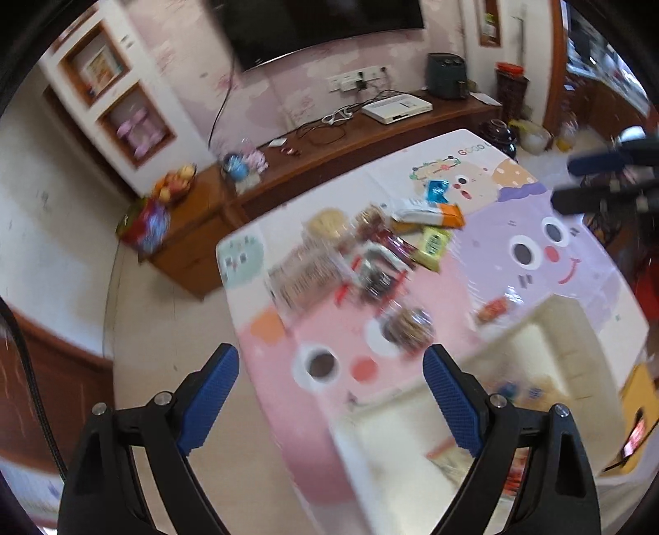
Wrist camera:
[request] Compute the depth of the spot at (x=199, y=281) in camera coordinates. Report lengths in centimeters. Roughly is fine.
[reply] 117 cm
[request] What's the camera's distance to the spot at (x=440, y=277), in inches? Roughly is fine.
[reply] 13 in
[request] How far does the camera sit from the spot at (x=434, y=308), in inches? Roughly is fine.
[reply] 12 in
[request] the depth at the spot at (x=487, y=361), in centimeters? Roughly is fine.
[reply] 26 cm
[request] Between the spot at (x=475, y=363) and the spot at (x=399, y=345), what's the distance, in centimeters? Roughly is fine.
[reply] 10 cm
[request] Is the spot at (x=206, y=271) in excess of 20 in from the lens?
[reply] yes
